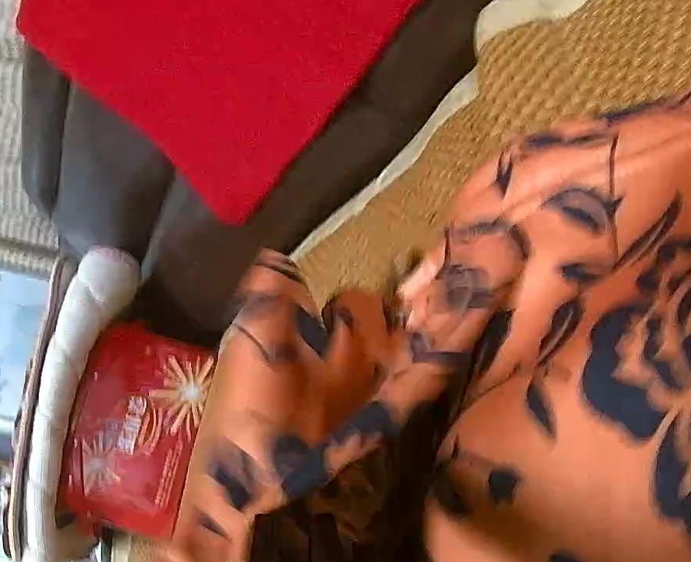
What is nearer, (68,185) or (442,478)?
(442,478)

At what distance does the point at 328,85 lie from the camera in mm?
332

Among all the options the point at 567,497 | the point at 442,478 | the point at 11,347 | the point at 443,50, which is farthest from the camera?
the point at 11,347

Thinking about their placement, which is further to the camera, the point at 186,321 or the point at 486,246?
the point at 186,321

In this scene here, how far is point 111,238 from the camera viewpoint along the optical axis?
64.6cm

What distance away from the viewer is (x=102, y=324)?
60.0 centimetres

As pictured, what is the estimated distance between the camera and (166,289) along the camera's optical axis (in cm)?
62.9

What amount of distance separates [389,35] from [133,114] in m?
0.288

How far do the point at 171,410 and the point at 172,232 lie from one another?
247 mm

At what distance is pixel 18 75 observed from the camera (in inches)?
28.23

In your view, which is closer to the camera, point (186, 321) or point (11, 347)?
point (186, 321)

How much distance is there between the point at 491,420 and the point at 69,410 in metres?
0.586

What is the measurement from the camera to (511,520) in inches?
4.13

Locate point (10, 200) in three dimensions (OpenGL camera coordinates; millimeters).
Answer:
(-845, 263, -1024)

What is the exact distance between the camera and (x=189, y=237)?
52.5 centimetres

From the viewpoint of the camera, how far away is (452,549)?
11.3cm

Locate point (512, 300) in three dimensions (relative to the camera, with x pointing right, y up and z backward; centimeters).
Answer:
(4.8, -0.4, -13.2)

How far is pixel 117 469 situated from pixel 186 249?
29.9cm

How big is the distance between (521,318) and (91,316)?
59.2 centimetres

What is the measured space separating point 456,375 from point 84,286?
570 millimetres

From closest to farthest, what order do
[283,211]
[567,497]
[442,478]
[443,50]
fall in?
[567,497] → [442,478] → [443,50] → [283,211]

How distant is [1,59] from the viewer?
0.677 meters

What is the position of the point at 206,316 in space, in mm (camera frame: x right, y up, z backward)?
(-197, -48, -664)
